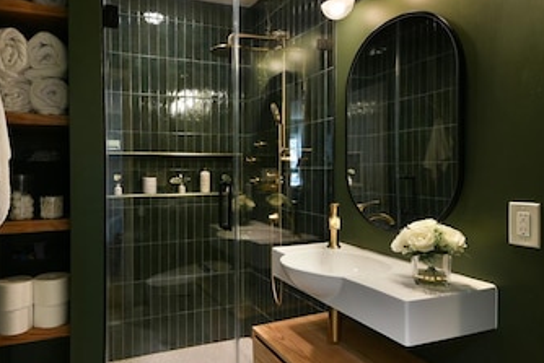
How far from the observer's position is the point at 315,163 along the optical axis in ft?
8.03

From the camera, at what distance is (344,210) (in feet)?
7.38

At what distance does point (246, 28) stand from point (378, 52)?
0.98 m

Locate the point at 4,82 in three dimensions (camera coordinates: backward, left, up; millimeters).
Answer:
(-1649, 1131, 407)

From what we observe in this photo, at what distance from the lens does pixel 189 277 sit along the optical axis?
8.55ft

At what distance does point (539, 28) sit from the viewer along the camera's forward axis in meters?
1.41

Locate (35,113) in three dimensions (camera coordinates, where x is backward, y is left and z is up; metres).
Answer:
(-1.70, 1.03, 0.29)

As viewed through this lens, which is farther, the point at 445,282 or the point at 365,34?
the point at 365,34

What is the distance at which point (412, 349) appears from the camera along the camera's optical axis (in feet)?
5.77

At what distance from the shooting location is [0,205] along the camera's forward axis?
1.26 meters

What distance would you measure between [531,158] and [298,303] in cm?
145

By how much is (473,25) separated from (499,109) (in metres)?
0.34

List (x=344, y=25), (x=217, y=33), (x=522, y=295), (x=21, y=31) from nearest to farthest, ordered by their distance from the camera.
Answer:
(x=522, y=295) < (x=21, y=31) < (x=344, y=25) < (x=217, y=33)

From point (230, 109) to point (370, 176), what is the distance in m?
1.07

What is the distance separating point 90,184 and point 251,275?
1.26 metres

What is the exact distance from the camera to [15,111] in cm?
165

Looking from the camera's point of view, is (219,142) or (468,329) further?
(219,142)

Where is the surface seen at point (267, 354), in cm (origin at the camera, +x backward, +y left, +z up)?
(-180, 2, -82)

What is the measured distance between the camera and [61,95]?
1.73 meters

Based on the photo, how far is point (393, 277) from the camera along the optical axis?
5.22 feet

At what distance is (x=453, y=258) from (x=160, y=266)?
5.55ft

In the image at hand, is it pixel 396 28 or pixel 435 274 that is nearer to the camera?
pixel 435 274

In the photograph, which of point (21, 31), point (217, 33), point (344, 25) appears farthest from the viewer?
point (217, 33)
